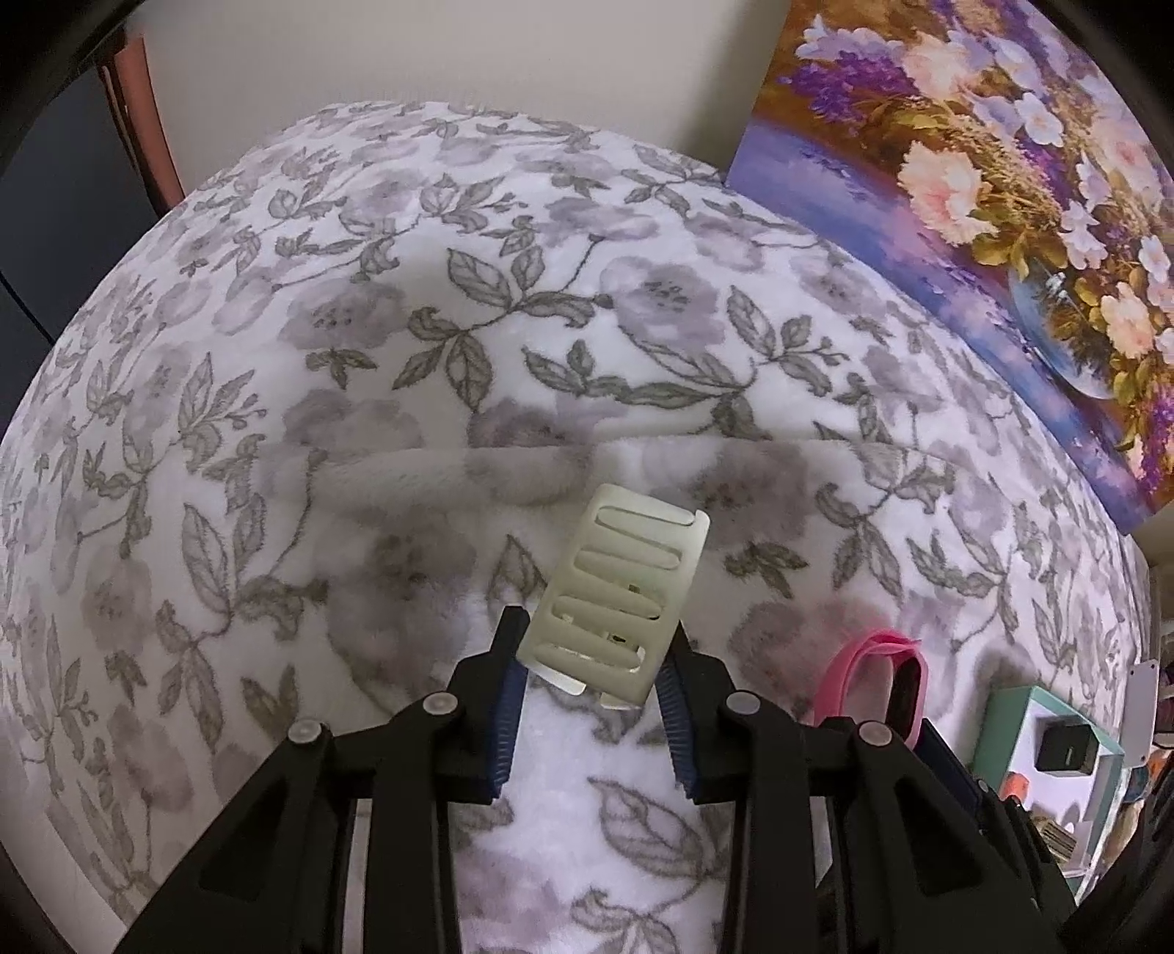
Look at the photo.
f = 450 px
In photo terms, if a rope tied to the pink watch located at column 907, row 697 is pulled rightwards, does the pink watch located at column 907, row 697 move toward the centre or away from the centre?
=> Away from the centre.
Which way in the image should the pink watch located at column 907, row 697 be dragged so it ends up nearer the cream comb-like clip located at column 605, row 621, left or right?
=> Left.
